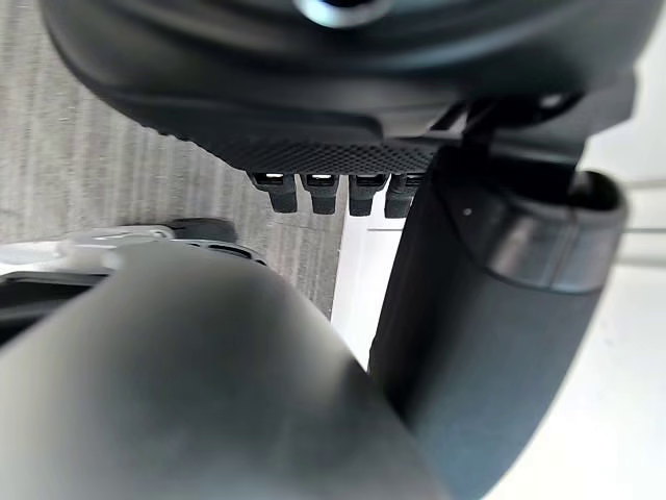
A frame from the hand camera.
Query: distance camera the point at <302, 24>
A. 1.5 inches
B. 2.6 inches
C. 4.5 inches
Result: A. 1.5 inches
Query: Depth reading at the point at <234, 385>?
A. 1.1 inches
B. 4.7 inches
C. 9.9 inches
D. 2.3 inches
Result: D. 2.3 inches
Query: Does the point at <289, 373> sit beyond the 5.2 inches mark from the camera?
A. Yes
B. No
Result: B. No
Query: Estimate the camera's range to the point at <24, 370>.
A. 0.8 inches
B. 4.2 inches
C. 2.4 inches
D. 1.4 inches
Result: C. 2.4 inches
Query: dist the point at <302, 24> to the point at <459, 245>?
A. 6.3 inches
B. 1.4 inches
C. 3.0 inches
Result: B. 1.4 inches
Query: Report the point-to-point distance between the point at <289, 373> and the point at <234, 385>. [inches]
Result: 0.4 inches
